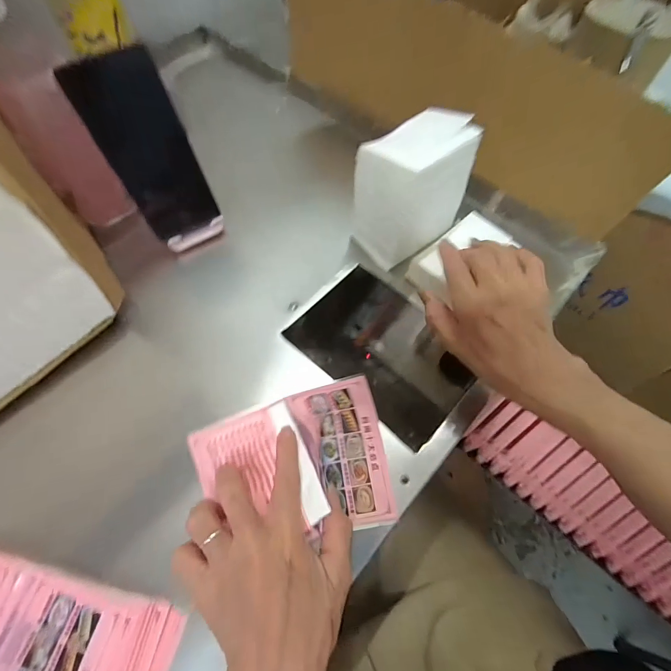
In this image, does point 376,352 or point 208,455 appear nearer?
point 208,455

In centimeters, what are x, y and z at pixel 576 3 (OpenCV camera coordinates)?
(27.0, -37.2, 39.4)

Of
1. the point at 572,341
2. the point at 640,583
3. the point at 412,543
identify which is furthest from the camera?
the point at 572,341

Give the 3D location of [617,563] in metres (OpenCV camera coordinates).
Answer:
(0.279, 0.226, 0.349)

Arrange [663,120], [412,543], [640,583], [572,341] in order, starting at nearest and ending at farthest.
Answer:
[663,120] → [640,583] → [412,543] → [572,341]

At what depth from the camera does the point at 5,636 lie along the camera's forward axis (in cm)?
23.4

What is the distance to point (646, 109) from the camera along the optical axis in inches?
11.59

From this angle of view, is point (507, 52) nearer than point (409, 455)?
No

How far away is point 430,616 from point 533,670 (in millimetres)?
101

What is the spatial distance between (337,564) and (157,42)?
0.76m

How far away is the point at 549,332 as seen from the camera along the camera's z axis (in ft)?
0.86

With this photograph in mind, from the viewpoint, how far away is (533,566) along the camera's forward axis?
854 millimetres

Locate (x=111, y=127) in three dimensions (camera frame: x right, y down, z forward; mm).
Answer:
(-195, -181, 306)

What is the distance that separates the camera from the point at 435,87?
433 millimetres

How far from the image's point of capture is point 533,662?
0.35 meters

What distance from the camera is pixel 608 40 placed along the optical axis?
0.36m

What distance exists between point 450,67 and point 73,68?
0.38 meters

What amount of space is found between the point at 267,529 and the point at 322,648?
0.07 meters

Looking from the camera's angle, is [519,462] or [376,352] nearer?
[519,462]

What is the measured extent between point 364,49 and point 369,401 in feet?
1.45

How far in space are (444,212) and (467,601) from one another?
431 millimetres

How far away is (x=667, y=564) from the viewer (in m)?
0.34

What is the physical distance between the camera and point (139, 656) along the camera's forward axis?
0.23 m
